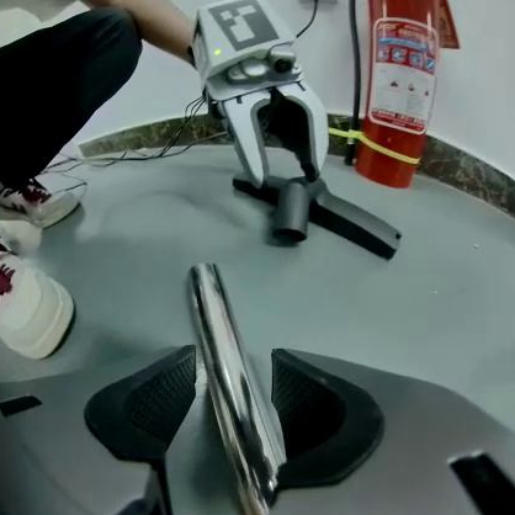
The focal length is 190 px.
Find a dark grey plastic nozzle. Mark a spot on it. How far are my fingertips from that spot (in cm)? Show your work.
Where the fingertips would meet: at (220, 344), depth ~ 10.7 cm
Dark grey plastic nozzle: at (292, 214), depth ~ 19.4 cm
Forward = object depth - fingertip depth = 19.4 - 10.7 = 8.7 cm
Right of the fingertips ~ 7.2 cm
Down from the fingertips ~ -9.9 cm
Straight-line distance = sqrt(forward**2 + right**2 + down**2) = sqrt(8.7**2 + 7.2**2 + (-9.9)**2) = 15.0 cm
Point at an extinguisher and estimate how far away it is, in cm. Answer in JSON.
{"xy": [387, 144], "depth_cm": 25.7}
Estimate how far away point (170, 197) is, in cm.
33.3
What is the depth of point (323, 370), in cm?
6.4
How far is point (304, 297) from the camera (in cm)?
17.4
